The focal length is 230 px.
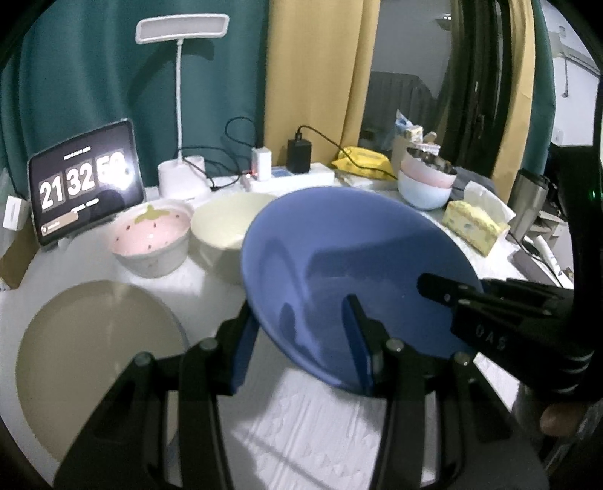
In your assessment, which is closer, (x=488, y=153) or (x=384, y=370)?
(x=384, y=370)

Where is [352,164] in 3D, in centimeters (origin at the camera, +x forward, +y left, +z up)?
(46.3, -11.2, 16.9)

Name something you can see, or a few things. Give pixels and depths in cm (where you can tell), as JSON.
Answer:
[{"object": "white cloth", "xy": [302, 434], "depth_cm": 12.9}, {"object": "cream bowl", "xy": [230, 222], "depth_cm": 28.3}, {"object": "beige plate", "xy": [98, 358]}, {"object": "blue bowl", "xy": [354, 287], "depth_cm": 20.5}, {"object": "strawberry-patterned pink bowl", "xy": [153, 236], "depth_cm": 27.7}]

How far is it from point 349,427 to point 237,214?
10.28 inches

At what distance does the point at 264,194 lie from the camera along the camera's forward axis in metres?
0.284

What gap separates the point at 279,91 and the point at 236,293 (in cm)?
37.7

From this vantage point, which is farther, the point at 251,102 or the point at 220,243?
the point at 251,102

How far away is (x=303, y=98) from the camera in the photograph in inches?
15.78

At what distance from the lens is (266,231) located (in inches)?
6.18

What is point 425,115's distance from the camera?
1.053 metres

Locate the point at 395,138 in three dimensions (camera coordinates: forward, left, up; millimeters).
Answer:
(509, -245, 269)

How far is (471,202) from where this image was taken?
33.8 cm

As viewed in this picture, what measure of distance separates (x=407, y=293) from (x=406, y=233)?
2.16 inches

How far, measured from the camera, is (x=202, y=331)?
0.632 feet

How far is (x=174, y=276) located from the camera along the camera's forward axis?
0.244 meters

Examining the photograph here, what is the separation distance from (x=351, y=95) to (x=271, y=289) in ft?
1.535

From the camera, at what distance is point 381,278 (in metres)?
0.206

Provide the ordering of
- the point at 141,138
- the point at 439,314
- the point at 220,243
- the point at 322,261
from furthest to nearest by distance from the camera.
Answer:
the point at 141,138 → the point at 220,243 → the point at 322,261 → the point at 439,314
